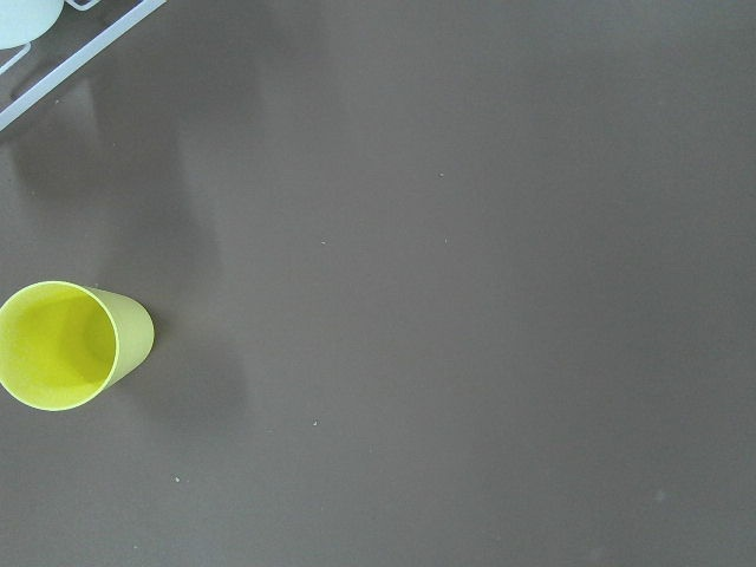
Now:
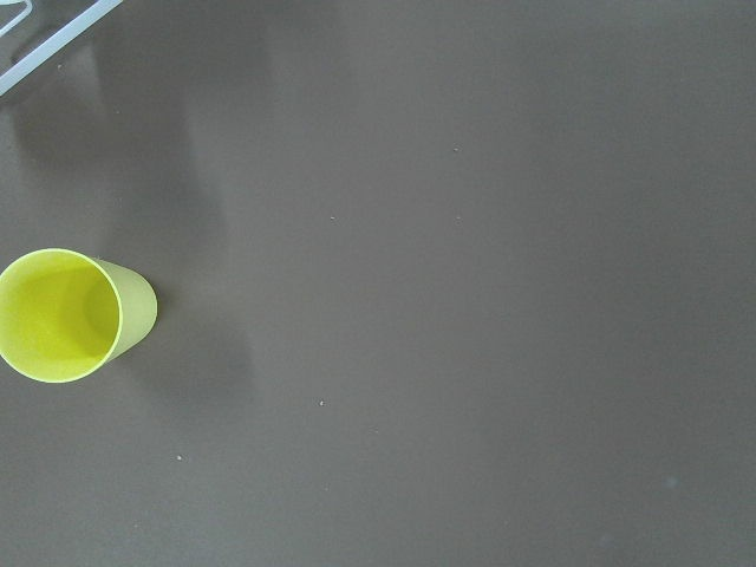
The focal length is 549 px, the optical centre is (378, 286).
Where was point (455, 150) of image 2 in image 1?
[441, 175]
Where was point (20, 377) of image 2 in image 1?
[21, 406]
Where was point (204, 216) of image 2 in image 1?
[199, 243]
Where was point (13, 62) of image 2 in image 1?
[12, 98]
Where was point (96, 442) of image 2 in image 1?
[95, 465]
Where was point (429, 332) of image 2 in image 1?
[419, 352]
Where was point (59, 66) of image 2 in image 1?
[57, 101]
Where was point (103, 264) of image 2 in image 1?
[99, 293]
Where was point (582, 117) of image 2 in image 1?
[564, 140]
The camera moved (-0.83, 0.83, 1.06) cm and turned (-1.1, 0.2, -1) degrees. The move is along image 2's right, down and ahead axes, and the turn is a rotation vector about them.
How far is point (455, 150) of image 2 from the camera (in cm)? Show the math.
Match in image 1: (441, 175)
Lens distortion: small
With the camera's turn undone = (441, 175) rotated by (1.1, -0.2, 1) degrees = (441, 165)
Disparity in y = 165 - 150 = 15 px
Pixels from centre = 165 - 286 = -121 px
Depth = (focal length × move down - pixels from centre × move ahead) / disparity = (549 × 0.83 - (-121) × 1.06) / 15 = (455.67 - (-128.26)) / 15 = 583.93 / 15 = 38.9 cm
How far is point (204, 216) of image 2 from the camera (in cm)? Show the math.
Match in image 1: (199, 243)
Lens distortion: small
With the camera's turn undone = (199, 243) rotated by (1.1, -0.2, 1) degrees = (197, 229)
Disparity in y = 229 - 216 = 13 px
Pixels from centre = 229 - 286 = -57 px
Depth = (focal length × move down - pixels from centre × move ahead) / disparity = (549 × 0.83 - (-57) × 1.06) / 13 = (455.67 - (-60.42)) / 13 = 516.09 / 13 = 39.7 cm
